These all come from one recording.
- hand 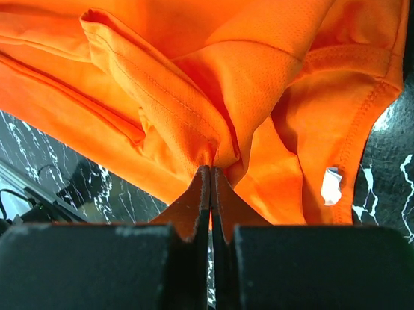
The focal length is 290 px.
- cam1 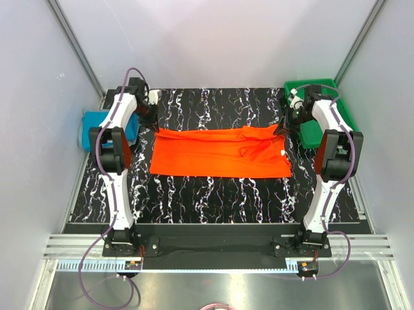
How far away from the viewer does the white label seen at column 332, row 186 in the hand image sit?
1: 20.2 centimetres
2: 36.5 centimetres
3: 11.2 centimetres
1
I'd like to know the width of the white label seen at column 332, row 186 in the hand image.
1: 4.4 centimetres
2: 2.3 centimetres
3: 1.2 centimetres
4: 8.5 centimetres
3
